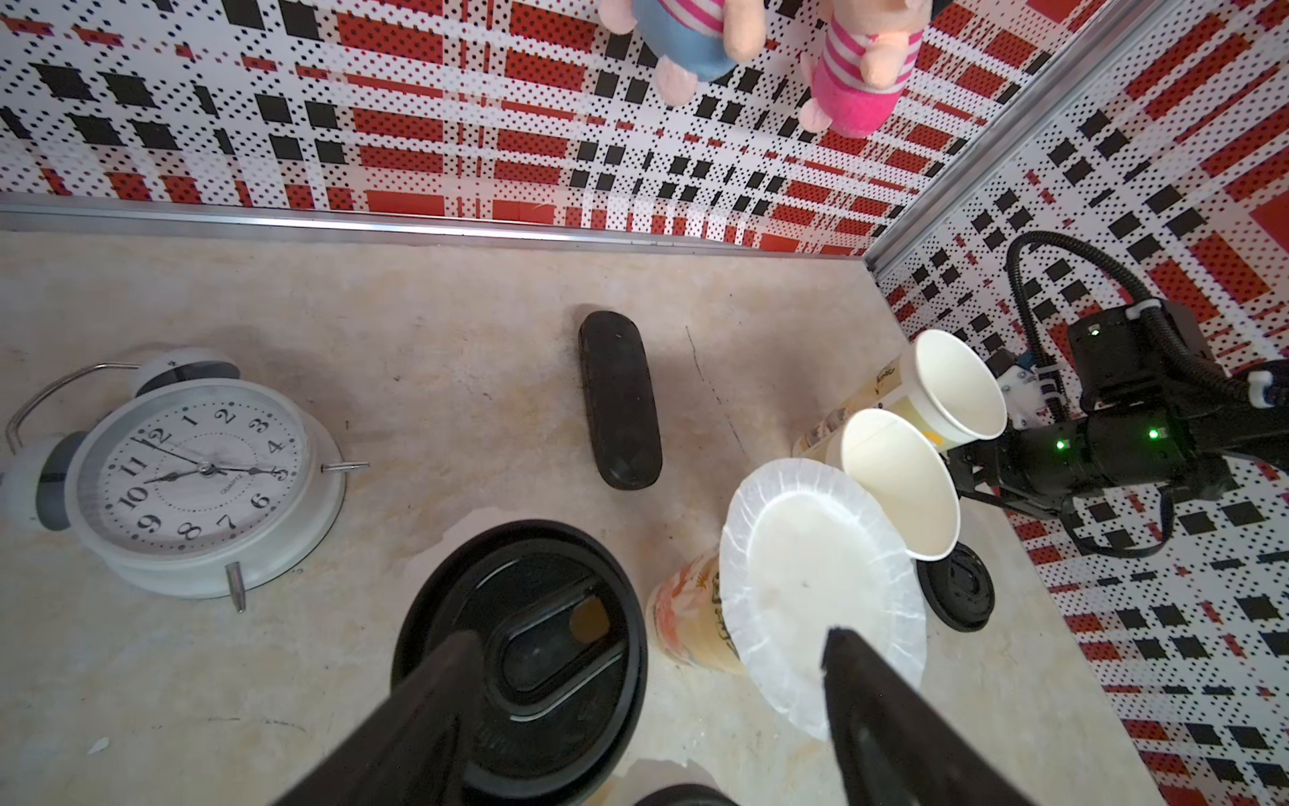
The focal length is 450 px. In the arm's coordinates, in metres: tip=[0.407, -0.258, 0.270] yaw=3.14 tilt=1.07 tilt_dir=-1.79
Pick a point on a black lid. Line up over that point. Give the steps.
Black lid: at (530, 586)
Going straight down, the gripper lands at: (573, 673)
Error right in the picture ≈ -0.018 m
Error up in the picture ≈ 0.024 m
Picture right, in the arm's axes = (cos(yaw), sin(yaw)) = (cos(3.14), sin(3.14)) = (-1.000, 0.002)
Picture up, in the arm's axes = (-sin(yaw), cos(yaw)) = (-0.002, -1.000)
Move = error right * picture right + error up * picture up = -0.018 * (-1.000, 0.002) + 0.024 * (-0.002, -1.000) = (0.018, -0.024) m
Goal = tip + move = (0.407, -0.258) + (0.018, -0.024) = (0.425, -0.282) m
Length of the move = sqrt(0.018^2 + (-0.024)^2) = 0.030 m
Lined up before the move (within 0.02 m)? 0.030 >= 0.02, so no
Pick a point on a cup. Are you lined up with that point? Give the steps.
Cup: at (875, 449)
Going straight down, the gripper lands at: (573, 673)
Error right in the picture ≈ 0.214 m
Error up in the picture ≈ 0.132 m
Picture right, in the arm's axes = (cos(yaw), sin(yaw)) = (cos(3.14), sin(3.14)) = (-1.000, 0.002)
Picture up, in the arm's axes = (-sin(yaw), cos(yaw)) = (-0.002, -1.000)
Move = error right * picture right + error up * picture up = 0.214 * (-1.000, 0.002) + 0.132 * (-0.002, -1.000) = (-0.214, -0.132) m
Goal = tip + move = (0.407, -0.258) + (-0.214, -0.132) = (0.193, -0.390) m
Length of the move = sqrt((-0.214)^2 + (-0.132)^2) = 0.251 m
Lined up (within 0.02 m)? 0.251 >= 0.02, so no
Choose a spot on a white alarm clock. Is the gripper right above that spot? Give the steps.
White alarm clock: at (199, 488)
Going straight down, the gripper lands at: (573, 673)
Error right in the picture ≈ -0.185 m
Error up in the picture ≈ 0.087 m
Picture right, in the arm's axes = (cos(yaw), sin(yaw)) = (cos(3.14), sin(3.14)) = (-1.000, 0.002)
Picture up, in the arm's axes = (-sin(yaw), cos(yaw)) = (-0.002, -1.000)
Move = error right * picture right + error up * picture up = -0.185 * (-1.000, 0.002) + 0.087 * (-0.002, -1.000) = (0.185, -0.087) m
Goal = tip + move = (0.407, -0.258) + (0.185, -0.087) = (0.592, -0.345) m
Length of the move = sqrt(0.185^2 + (-0.087)^2) = 0.204 m
Lined up (within 0.02 m)? 0.204 >= 0.02, so no
